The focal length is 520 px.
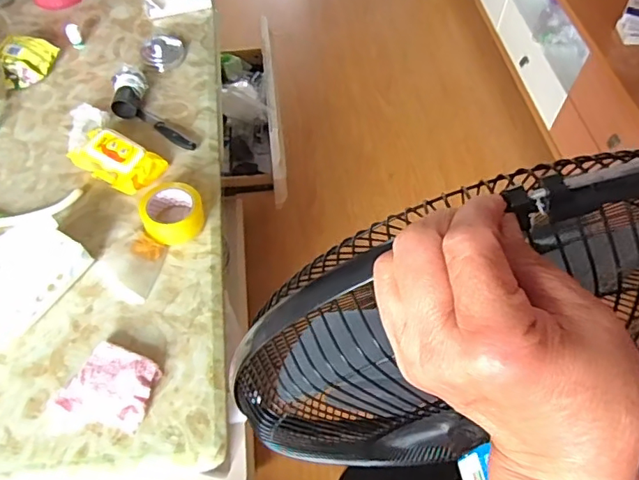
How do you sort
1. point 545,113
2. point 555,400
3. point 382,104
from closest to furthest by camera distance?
point 555,400 → point 545,113 → point 382,104

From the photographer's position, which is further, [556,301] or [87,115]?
[87,115]

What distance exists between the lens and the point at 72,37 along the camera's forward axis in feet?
3.83

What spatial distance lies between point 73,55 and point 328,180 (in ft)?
2.38

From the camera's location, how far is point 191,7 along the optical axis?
123.6 cm

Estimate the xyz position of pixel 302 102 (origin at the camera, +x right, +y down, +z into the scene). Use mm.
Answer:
(-56, -451, 1695)

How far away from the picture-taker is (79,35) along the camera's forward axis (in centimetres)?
117.0

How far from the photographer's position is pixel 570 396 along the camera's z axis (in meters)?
0.18

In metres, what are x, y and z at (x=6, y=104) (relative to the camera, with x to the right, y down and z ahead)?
(-0.662, -0.287, 1.096)

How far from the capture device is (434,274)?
0.20m

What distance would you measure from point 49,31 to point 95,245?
64.2 cm

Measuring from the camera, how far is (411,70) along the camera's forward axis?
5.803 feet

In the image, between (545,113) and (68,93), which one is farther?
(545,113)

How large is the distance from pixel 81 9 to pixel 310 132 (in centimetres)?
70.8

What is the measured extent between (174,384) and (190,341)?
71mm

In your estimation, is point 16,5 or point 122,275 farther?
point 16,5

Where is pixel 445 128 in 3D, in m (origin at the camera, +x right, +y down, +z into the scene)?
(0.397, -0.353, 1.635)

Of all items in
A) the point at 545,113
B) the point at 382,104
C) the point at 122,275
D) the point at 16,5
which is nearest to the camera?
the point at 122,275

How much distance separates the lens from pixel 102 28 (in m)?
1.21

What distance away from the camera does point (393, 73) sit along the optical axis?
5.828 feet

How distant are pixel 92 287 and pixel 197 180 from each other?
0.27m

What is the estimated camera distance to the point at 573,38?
143.0cm

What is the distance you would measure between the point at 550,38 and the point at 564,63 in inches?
3.49
